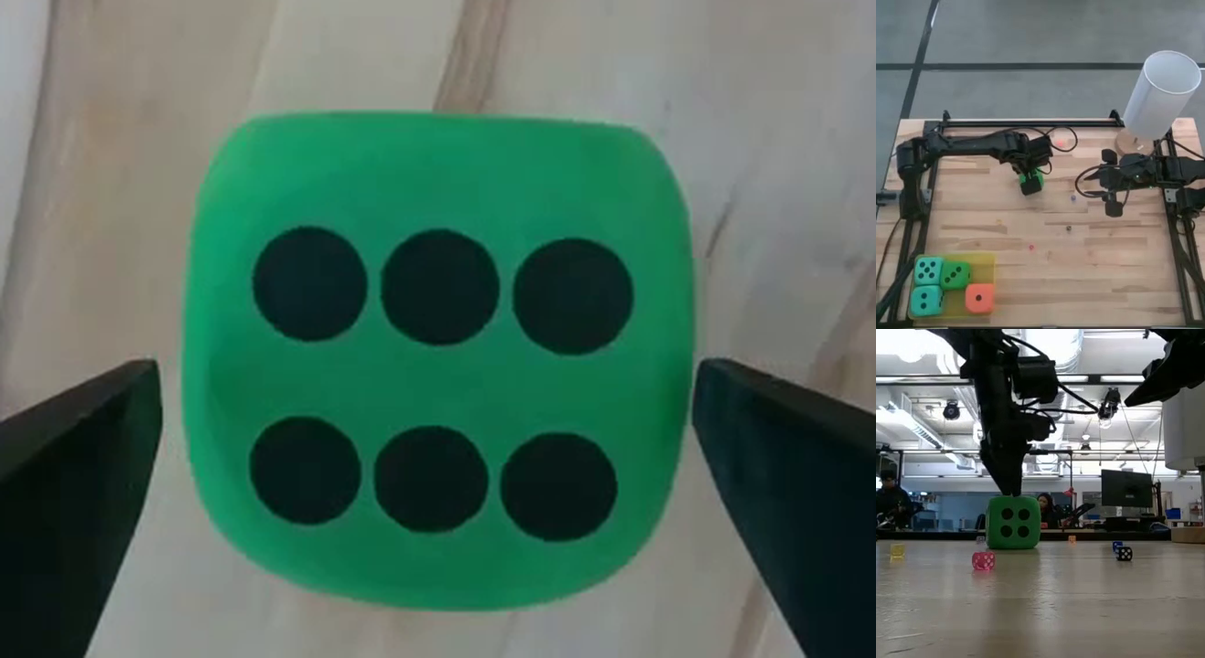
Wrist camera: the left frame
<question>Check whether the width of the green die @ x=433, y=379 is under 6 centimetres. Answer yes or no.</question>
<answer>no</answer>
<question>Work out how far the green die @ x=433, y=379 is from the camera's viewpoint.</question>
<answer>I'd estimate 11 centimetres.</answer>
